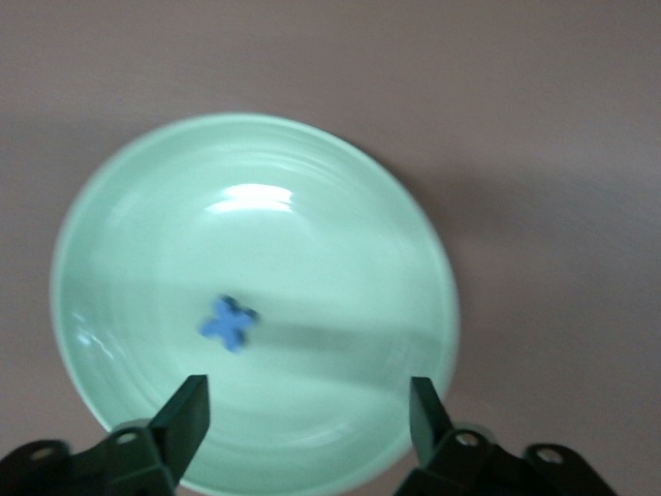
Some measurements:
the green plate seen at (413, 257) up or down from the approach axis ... up
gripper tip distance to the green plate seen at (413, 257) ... 0.081 meters
